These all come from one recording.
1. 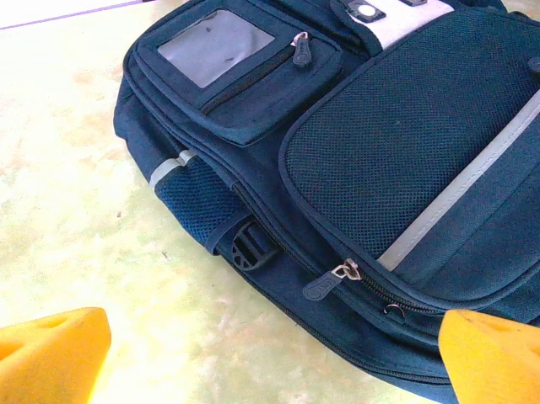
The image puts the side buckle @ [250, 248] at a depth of 243 mm.
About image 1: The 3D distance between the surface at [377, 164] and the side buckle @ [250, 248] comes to 105 mm.
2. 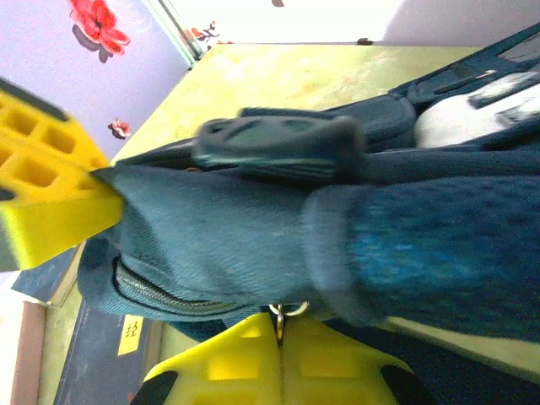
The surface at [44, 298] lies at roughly 426 mm from the camera.
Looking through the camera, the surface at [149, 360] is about 309 mm away.
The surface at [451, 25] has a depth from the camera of 374 mm.
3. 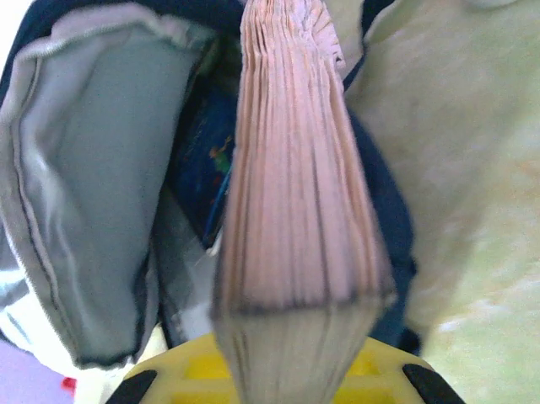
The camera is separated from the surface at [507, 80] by 215 mm.
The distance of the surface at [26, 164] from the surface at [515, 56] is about 305 mm.
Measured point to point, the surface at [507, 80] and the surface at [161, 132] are 254 mm apart.
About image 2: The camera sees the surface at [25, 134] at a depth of 117 mm.
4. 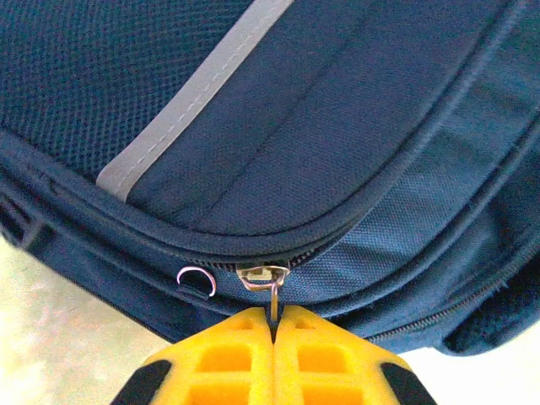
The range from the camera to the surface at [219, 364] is 72 mm.
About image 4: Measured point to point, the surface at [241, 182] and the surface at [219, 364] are 47 mm apart.
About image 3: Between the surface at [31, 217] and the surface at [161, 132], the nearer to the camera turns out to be the surface at [31, 217].
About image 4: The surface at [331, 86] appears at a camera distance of 103 mm.
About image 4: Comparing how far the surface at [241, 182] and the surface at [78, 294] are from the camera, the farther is the surface at [78, 294].
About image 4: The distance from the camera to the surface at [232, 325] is 78 mm.
